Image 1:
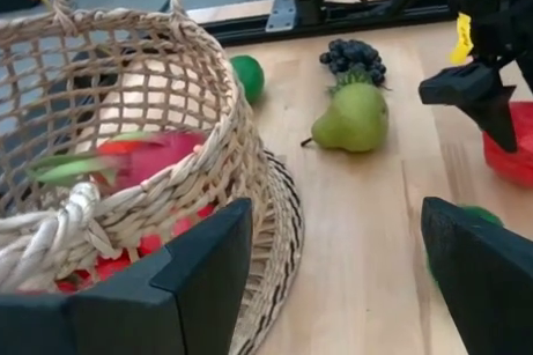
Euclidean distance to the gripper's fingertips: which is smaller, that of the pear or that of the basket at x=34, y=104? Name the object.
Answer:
the pear
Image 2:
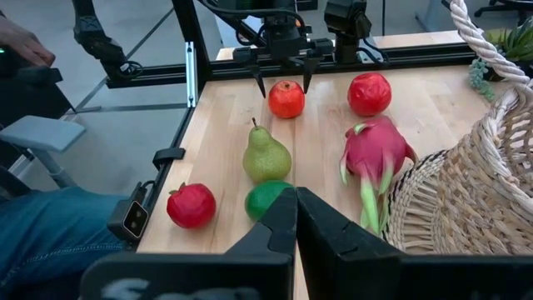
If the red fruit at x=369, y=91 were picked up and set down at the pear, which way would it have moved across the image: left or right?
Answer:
left
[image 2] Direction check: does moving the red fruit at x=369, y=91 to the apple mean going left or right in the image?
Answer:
left
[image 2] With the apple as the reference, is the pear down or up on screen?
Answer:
down
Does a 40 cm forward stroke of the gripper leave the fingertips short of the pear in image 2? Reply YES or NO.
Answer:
NO
